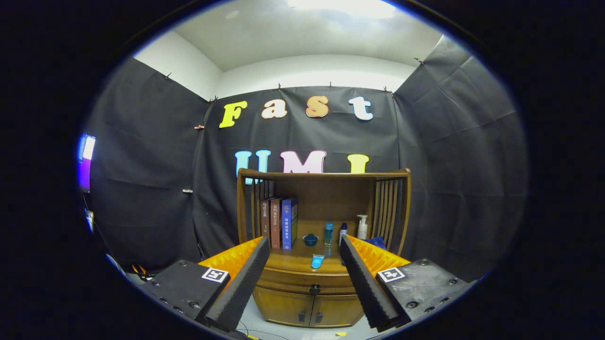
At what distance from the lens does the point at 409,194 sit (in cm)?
39.9

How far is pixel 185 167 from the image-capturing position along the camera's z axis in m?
1.108

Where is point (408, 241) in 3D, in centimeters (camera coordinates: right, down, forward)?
(76.1, 55.7, 86.6)

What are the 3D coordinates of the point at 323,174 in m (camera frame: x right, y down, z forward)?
(0.051, -0.005, 0.445)

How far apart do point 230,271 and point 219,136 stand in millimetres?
1505

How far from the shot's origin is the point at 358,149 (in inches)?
43.25

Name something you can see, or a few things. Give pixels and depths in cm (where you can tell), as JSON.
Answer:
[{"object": "books", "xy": [281, 229], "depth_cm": 64.8}, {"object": "drawer", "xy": [307, 278], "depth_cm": 41.2}, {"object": "wooden cabinet", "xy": [309, 307]}, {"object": "small tube", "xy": [317, 260], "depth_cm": 48.5}, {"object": "dark bowl", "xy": [311, 239], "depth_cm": 66.5}, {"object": "bottles", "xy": [362, 226], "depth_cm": 64.6}]

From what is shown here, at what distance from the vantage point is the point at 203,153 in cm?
125.5

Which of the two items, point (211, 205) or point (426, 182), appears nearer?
point (426, 182)

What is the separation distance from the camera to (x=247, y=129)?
48.23 inches

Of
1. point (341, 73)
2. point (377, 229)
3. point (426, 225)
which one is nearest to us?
point (377, 229)

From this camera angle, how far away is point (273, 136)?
1181 millimetres

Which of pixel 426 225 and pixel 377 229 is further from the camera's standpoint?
pixel 426 225

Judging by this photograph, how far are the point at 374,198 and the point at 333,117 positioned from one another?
80.1 centimetres

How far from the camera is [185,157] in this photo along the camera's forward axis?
1.112 metres

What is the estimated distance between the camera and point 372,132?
1.109 meters

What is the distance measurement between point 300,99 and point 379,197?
111.6 cm

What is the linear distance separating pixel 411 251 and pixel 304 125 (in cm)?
139.1
